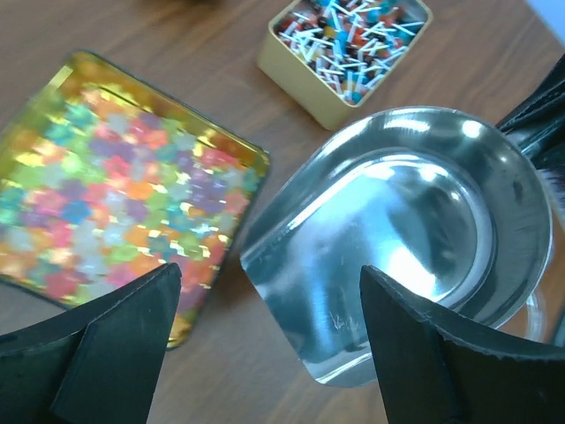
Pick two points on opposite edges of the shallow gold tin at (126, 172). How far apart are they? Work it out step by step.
Actual span ≈ 18.4 cm
Endpoints: (60, 304), (165, 95)
Apparent span = sqrt((165 - 60)^2 + (304 - 95)^2) = 234 px
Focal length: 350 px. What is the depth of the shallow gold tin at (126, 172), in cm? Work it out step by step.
Distance from the camera = focal length * actual span / apparent span = 350 * 18.4 / 234 = 27.5 cm
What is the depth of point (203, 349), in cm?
28.5
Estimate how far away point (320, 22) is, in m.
0.39
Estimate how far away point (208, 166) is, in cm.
30.9
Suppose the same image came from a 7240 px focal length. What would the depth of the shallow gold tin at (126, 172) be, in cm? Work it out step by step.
Distance from the camera = focal length * actual span / apparent span = 7240 * 18.4 / 234 = 569.3 cm
